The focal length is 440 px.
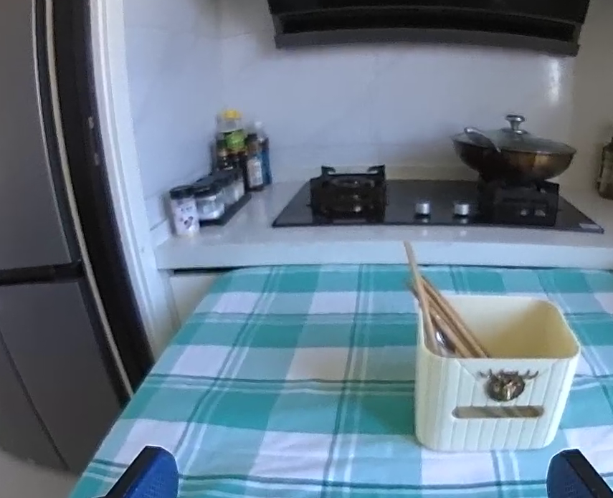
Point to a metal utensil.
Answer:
(441,340)

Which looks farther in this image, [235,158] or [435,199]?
[235,158]

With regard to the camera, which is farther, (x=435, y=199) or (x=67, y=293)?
(x=435, y=199)

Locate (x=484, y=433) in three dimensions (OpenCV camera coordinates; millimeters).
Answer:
(181, 187, 399)

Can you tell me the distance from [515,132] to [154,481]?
1.123 meters

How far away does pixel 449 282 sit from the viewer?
2.552 feet

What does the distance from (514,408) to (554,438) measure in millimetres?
94

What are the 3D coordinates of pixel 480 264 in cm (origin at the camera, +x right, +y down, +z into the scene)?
(34.3, 2.5, 83.0)

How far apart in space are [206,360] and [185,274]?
1.247 ft

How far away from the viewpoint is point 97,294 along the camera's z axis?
94.4 centimetres

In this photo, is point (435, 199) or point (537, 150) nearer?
point (537, 150)

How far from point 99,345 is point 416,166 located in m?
1.052

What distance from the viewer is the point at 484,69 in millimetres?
1207

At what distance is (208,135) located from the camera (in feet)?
4.100

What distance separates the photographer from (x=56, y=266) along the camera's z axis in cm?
94.9

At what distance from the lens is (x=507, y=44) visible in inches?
42.95

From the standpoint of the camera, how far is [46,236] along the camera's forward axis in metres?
0.920

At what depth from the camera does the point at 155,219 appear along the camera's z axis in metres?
0.957

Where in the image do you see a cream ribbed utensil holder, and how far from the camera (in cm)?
[497,386], 37.3 cm
